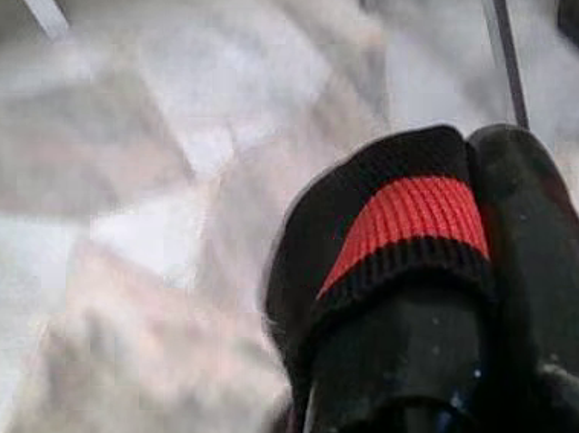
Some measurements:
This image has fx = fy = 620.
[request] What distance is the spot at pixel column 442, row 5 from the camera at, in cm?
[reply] About 98.5 cm
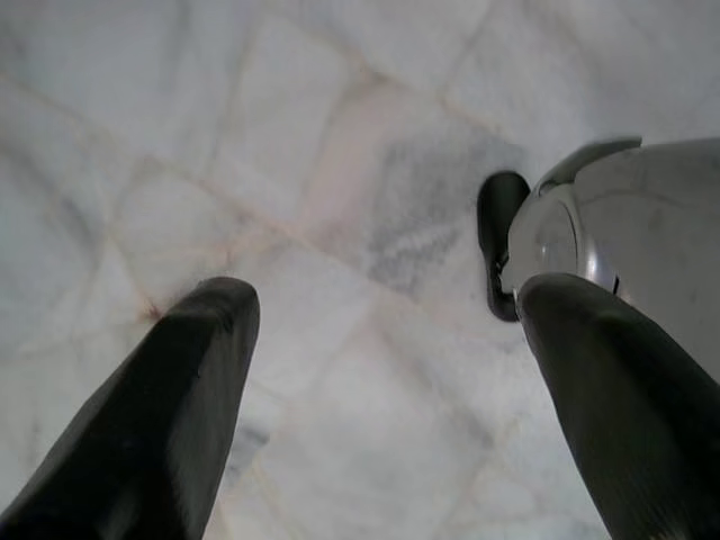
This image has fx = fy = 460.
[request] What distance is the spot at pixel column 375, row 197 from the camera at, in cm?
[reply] About 60.9 cm
